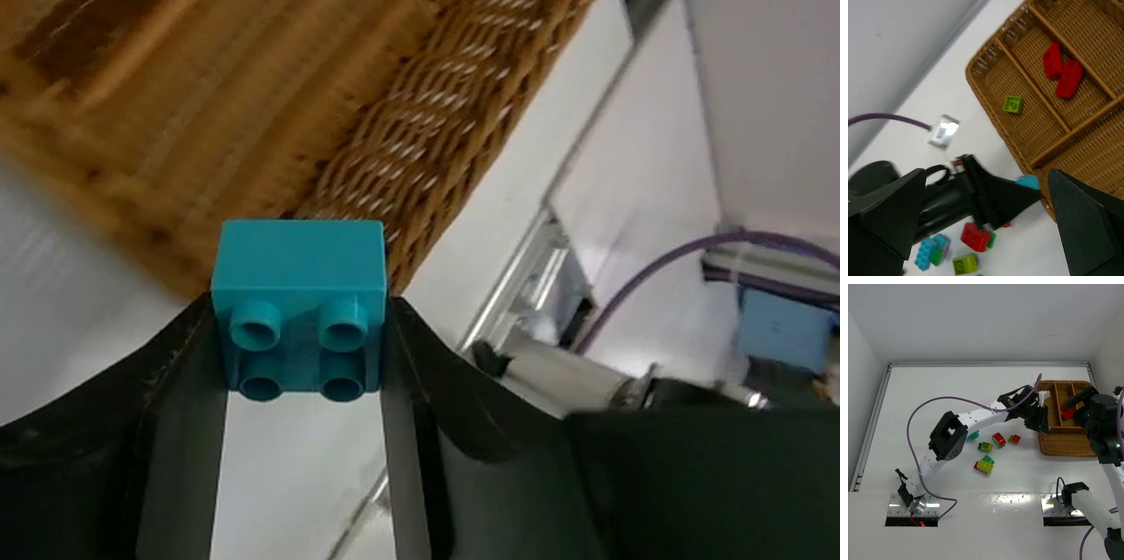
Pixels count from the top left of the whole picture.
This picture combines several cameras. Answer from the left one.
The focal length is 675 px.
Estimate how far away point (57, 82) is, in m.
0.156
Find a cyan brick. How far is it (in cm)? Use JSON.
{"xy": [297, 283], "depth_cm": 12.3}
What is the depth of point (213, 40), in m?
0.226
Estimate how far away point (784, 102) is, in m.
0.505
